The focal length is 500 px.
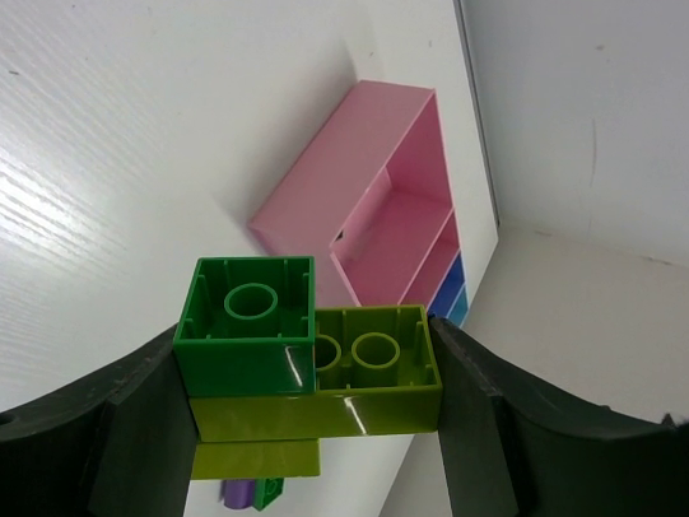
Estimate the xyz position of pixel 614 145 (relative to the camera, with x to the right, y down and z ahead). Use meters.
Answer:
(0.383, -0.160, 0.706)

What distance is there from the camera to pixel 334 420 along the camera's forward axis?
0.13m

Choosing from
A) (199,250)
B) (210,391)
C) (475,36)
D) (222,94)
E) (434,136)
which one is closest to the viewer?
(210,391)

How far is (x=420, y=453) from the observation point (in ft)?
3.08

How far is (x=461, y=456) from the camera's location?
104 millimetres

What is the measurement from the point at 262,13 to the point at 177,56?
0.07 m

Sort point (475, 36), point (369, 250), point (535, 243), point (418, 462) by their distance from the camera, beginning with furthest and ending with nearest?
point (535, 243), point (418, 462), point (475, 36), point (369, 250)

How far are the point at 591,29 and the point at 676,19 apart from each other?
8.1cm

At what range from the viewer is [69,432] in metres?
0.07

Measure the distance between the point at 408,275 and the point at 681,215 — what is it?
56.3cm

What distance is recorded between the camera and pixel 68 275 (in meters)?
0.26

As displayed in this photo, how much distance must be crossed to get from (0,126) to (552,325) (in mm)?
942

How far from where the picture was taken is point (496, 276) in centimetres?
103.3

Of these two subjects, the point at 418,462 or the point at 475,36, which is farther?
the point at 418,462

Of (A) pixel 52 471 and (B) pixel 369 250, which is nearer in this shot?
(A) pixel 52 471

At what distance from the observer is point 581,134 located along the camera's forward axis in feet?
2.35

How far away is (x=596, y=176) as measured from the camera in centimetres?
78.7

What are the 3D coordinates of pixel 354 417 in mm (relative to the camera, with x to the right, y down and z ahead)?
(3, 41, 128)

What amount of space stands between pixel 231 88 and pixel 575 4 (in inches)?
16.71

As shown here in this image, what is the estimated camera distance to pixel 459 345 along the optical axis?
0.374ft

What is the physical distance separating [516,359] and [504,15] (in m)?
0.62

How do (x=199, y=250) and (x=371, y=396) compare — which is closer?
(x=371, y=396)

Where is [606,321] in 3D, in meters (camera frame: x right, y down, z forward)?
(0.488, 0.117, 0.924)
